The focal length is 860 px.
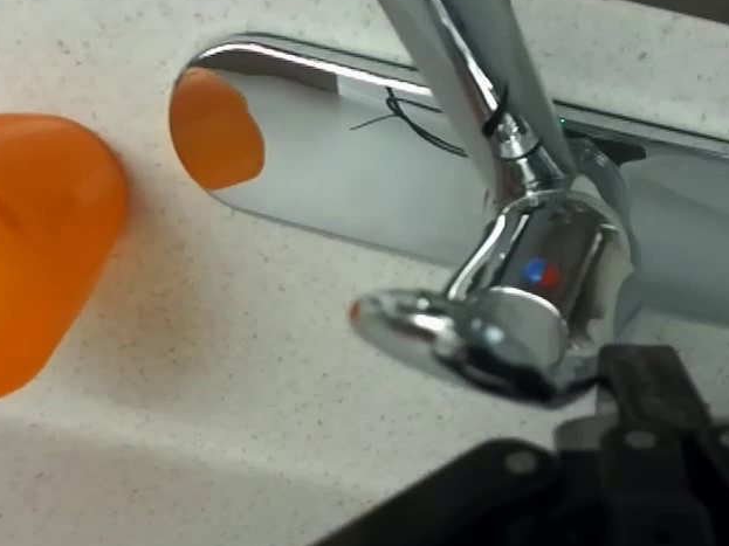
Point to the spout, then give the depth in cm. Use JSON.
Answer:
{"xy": [449, 11], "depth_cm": 18.3}

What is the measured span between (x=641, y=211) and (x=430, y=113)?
0.248 ft

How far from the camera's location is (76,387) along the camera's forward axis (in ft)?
1.149

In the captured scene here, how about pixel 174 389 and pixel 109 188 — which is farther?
pixel 174 389

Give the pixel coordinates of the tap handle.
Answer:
(438, 331)

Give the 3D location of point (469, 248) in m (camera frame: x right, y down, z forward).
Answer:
(0.036, -0.008, 0.289)

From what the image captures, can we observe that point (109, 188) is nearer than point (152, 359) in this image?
Yes

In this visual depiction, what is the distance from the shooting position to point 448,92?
20.5cm

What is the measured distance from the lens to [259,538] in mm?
322

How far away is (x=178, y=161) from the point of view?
30.1 centimetres

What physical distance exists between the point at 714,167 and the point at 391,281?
116 millimetres

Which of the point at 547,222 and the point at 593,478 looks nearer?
the point at 593,478

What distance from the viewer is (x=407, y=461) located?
1.114 feet

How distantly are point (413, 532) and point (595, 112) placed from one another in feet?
0.652

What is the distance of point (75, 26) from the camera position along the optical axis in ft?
0.948

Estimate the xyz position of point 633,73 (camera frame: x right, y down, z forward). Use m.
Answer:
(0.084, -0.063, 0.262)

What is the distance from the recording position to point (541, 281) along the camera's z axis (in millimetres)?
181

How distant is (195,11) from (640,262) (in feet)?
0.538

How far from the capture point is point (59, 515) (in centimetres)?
32.2
